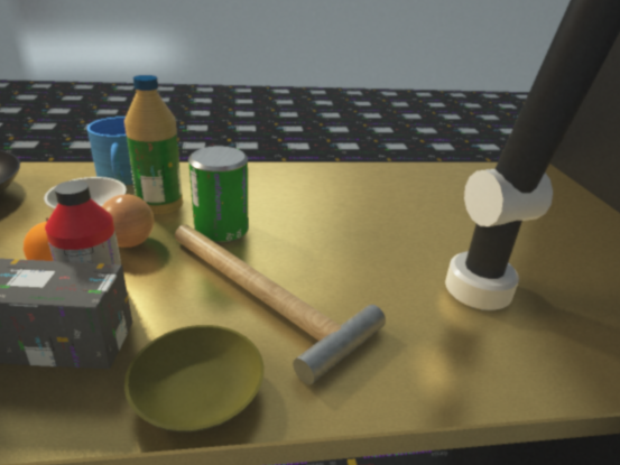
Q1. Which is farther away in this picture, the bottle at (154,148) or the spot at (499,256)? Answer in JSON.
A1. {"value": "bottle at (154,148)"}

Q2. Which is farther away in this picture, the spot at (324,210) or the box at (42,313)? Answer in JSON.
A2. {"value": "spot at (324,210)"}

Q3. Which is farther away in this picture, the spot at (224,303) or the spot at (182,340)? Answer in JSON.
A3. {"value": "spot at (224,303)"}

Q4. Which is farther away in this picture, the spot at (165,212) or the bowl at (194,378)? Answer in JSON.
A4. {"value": "spot at (165,212)"}

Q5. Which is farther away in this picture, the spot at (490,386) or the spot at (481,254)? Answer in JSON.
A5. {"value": "spot at (481,254)"}

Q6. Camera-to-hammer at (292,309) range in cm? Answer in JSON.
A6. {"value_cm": 48.8}

